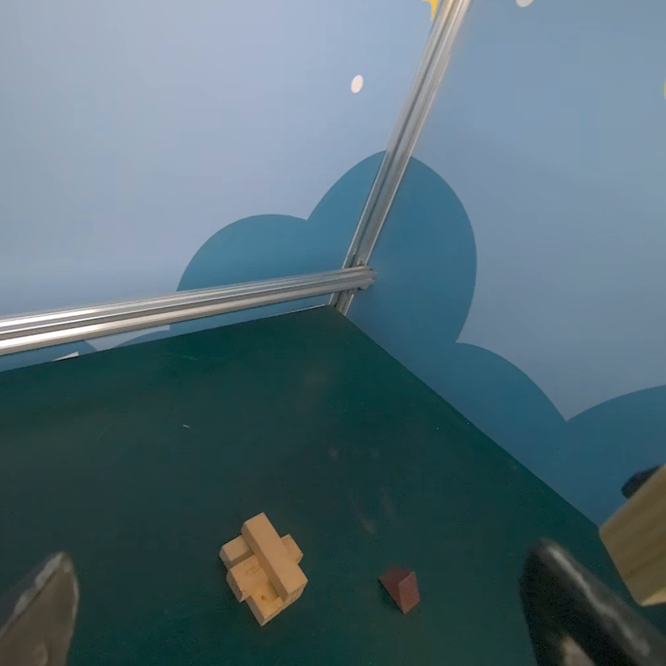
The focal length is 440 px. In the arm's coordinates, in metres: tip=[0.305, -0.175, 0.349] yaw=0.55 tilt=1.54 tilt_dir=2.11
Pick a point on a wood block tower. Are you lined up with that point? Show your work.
Wood block tower: at (264, 565)
Going straight down, the gripper lands: below the image
Offset right in the image ≈ 0.066 m
Offset up in the image ≈ 0.199 m
Image right, in the arm's axes = (cos(yaw), sin(yaw)) = (cos(0.55), sin(0.55)) = (0.853, 0.523)
Image up, in the arm's axes = (-sin(yaw), cos(yaw)) = (-0.523, 0.853)
Move = offset right · image right + offset up · image up = 0.066 · (0.853, 0.523) + 0.199 · (-0.523, 0.853) = (-0.048, 0.204) m
Target = tip + move = (0.305, -0.175) + (-0.048, 0.204) = (0.257, 0.029) m
Length of the move = √((-0.048)² + 0.204²) = 0.210 m
Lined up (within 0.02 m)? 0.210 ≥ 0.02, so no
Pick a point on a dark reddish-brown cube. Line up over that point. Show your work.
Dark reddish-brown cube: at (401, 587)
Going straight down, the gripper lands: below the image
Offset right in the image ≈ 0.219 m
Offset up in the image ≈ 0.218 m
Image right, in the arm's axes = (cos(yaw), sin(yaw)) = (cos(0.55), sin(0.55)) = (0.853, 0.523)
Image up, in the arm's axes = (-sin(yaw), cos(yaw)) = (-0.523, 0.853)
Move = offset right · image right + offset up · image up = 0.219 · (0.853, 0.523) + 0.218 · (-0.523, 0.853) = (0.073, 0.300) m
Target = tip + move = (0.305, -0.175) + (0.073, 0.300) = (0.378, 0.125) m
Length of the move = √(0.073² + 0.300²) = 0.309 m
Lined up before the move (within 0.02 m)? 0.309 ≥ 0.02, so no
